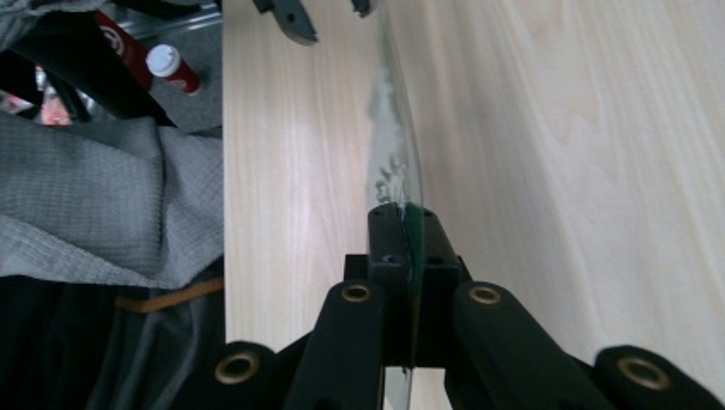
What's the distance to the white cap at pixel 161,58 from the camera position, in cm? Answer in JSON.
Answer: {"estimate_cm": 99.6}
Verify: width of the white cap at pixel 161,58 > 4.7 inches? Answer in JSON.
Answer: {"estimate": false}
